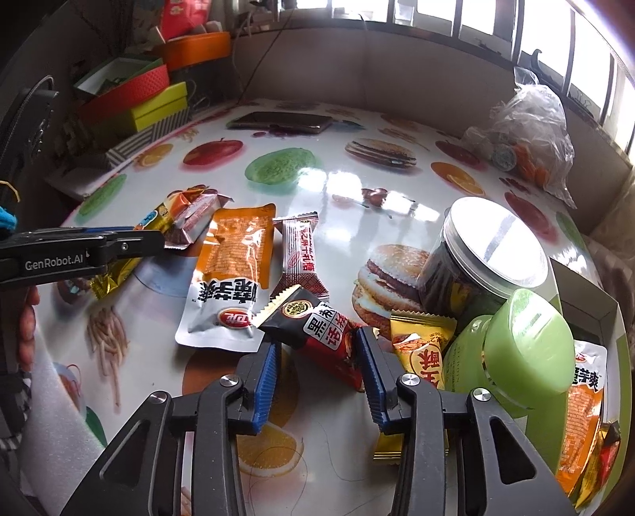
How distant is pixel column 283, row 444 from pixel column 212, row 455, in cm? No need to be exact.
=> around 7 cm
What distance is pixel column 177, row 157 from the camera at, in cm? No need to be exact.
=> around 28 cm
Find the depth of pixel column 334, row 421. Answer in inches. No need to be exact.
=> around 4 in
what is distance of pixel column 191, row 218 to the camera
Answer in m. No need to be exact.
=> around 0.17 m
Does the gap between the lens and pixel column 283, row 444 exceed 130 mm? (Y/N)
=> N
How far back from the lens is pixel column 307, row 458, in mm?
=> around 91 mm
